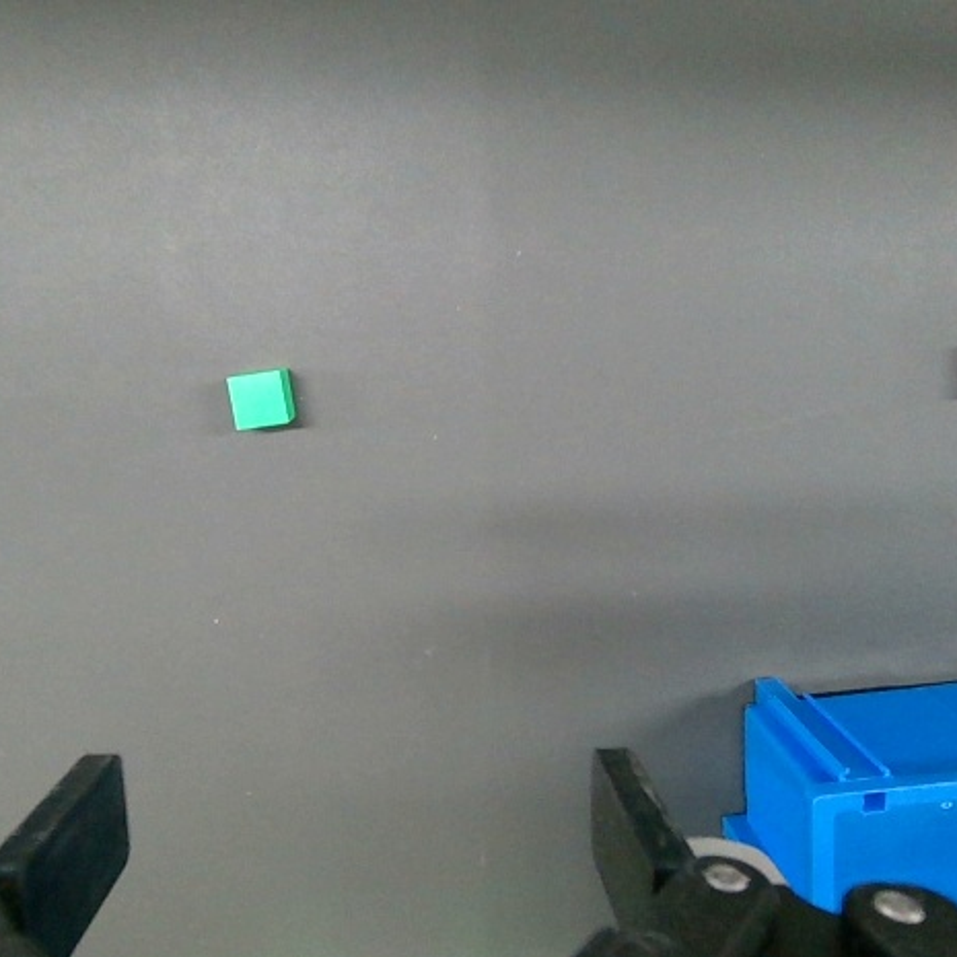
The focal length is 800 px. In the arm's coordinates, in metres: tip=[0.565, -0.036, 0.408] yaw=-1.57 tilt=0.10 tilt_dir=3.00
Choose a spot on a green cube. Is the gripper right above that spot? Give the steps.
Green cube: pixel (262, 396)
Where the gripper would land: (405, 480)
Offset right in the picture ≈ -0.095 m
Offset up in the picture ≈ 0.063 m
Picture right, in the arm's axes = (cos(yaw), sin(yaw)) = (cos(-1.57), sin(-1.57)) = (0.001, -1.000)
Picture up, in the arm's axes = (-sin(yaw), cos(yaw)) = (1.000, 0.001)
Move = offset right × picture right + offset up × picture up = -0.095 × (0.001, -1.000) + 0.063 × (1.000, 0.001) = (0.063, 0.095) m
Target = tip + move = (0.565, -0.036) + (0.063, 0.095) = (0.628, 0.059) m
Length of the move = √(0.063² + 0.095²) = 0.114 m
Lined up (within 0.02 m)? 0.114 ≥ 0.02, so no
